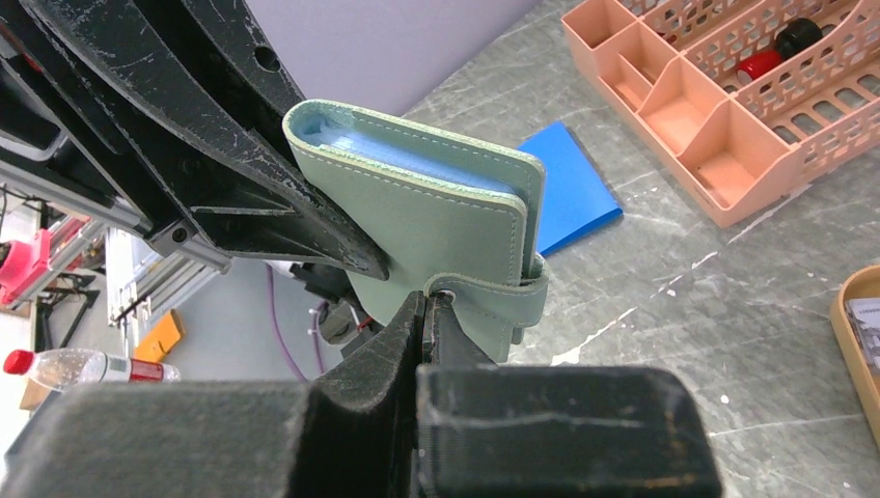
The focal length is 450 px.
Is the soft sage-green folding wallet less than 1.9 cm from the gripper's fingertips?
no

